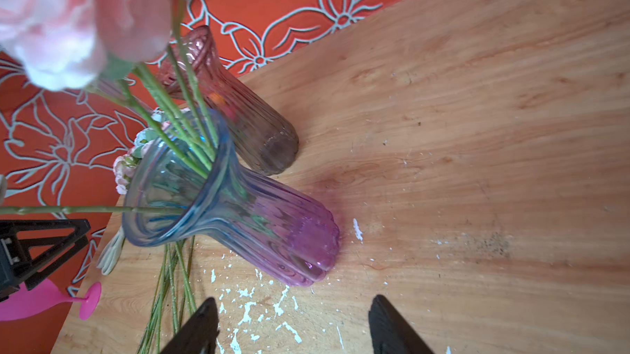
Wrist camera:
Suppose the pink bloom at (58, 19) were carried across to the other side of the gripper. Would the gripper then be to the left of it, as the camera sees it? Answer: yes
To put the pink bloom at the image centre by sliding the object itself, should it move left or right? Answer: right
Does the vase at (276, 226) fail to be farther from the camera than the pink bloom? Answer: no
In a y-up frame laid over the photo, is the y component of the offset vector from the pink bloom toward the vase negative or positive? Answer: negative
